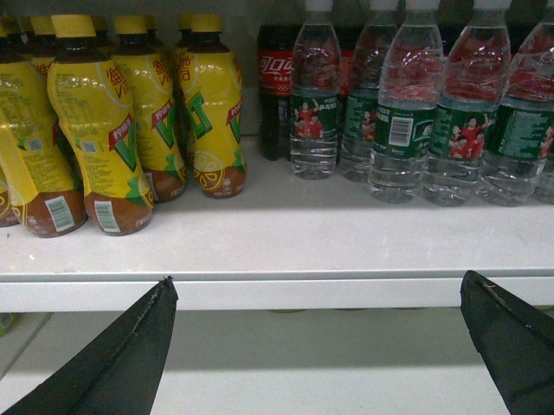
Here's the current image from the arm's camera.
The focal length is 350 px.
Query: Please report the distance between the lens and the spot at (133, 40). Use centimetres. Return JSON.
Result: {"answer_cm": 35.5}
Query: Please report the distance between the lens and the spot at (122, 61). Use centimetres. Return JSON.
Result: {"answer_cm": 34.5}
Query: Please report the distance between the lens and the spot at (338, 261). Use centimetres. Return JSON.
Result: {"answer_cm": 33.7}
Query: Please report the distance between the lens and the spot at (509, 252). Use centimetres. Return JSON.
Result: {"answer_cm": 34.7}
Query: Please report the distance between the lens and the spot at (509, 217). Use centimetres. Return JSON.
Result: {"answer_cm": 40.0}
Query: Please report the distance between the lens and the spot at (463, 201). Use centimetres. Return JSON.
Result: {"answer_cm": 42.1}
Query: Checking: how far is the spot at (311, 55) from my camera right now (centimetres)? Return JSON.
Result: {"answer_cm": 41.6}
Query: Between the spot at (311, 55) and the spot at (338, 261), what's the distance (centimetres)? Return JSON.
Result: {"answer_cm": 25.1}
